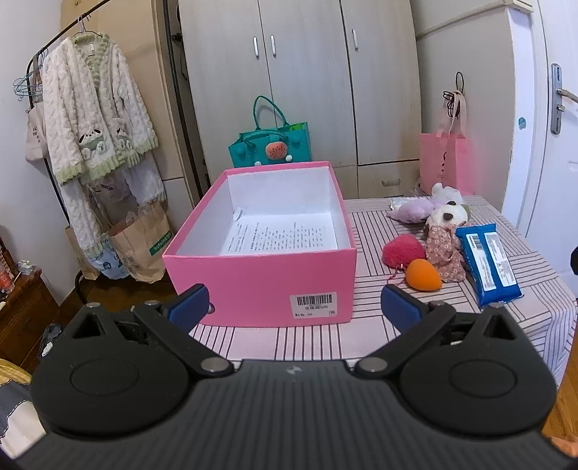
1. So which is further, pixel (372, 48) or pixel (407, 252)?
Pixel (372, 48).
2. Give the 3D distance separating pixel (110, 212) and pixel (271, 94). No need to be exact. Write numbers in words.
One thousand one hundred eighty-two millimetres.
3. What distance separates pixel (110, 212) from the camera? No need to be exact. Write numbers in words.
One thousand three hundred eighty-eight millimetres.
